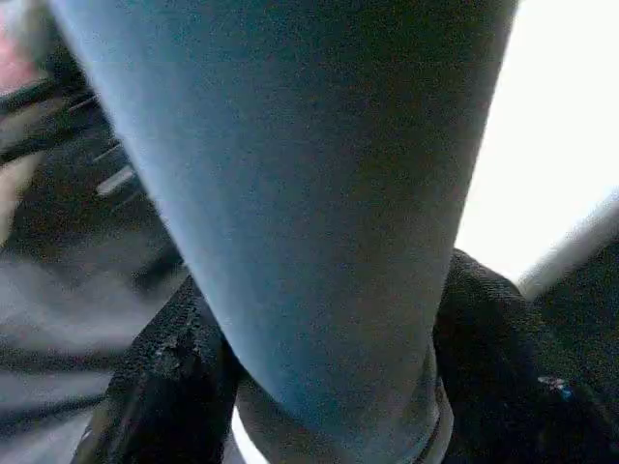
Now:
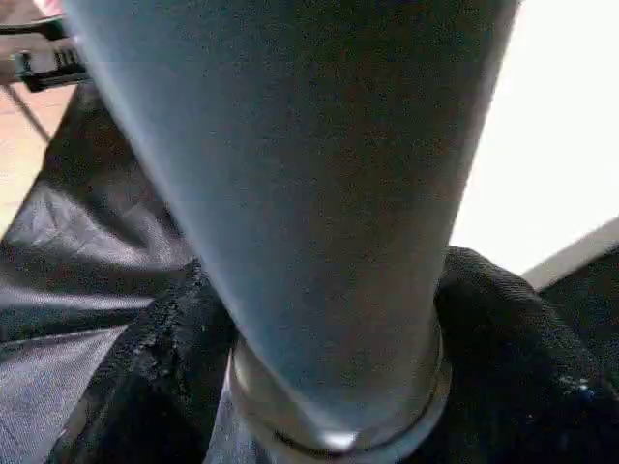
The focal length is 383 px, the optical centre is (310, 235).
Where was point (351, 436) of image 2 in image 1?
out of view
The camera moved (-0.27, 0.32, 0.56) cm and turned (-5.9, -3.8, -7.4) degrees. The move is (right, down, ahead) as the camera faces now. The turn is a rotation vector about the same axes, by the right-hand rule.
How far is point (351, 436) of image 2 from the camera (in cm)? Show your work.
Same point in image 1: out of view, so can't triangulate
Depth by eye ~ 8.7 cm
